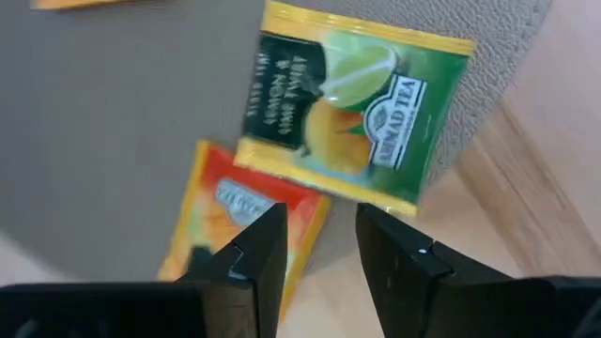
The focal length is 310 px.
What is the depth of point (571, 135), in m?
0.103
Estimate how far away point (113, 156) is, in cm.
16.1
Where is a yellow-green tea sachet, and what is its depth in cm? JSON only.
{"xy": [355, 78], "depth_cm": 11.5}
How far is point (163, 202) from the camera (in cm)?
15.7
